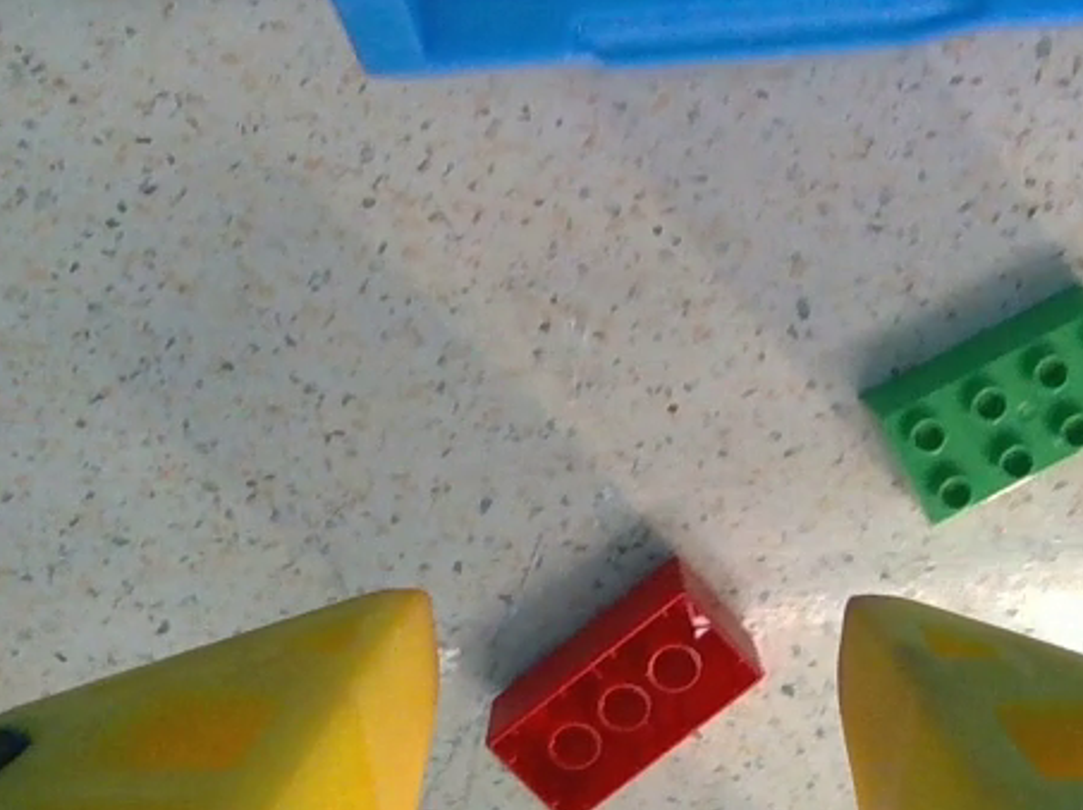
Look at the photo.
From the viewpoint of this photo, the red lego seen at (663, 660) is 0.226 meters away.
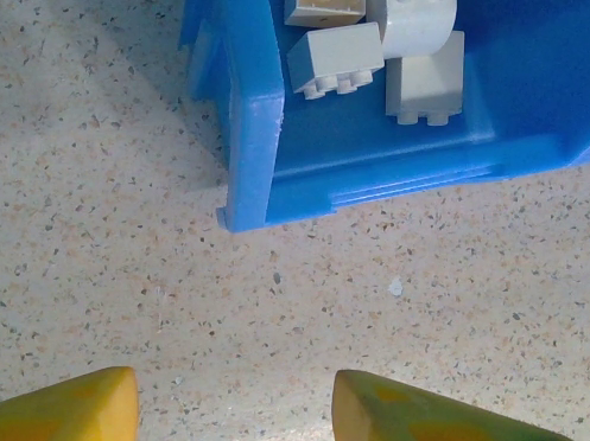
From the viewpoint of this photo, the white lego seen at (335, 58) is 0.190 meters away.
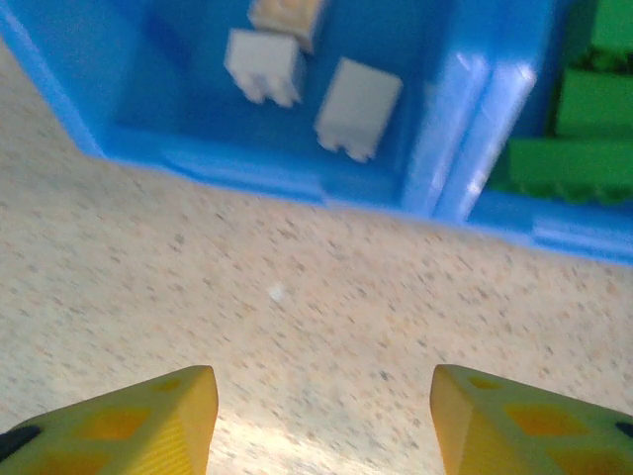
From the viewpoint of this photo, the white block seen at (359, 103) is 0.191 meters away.
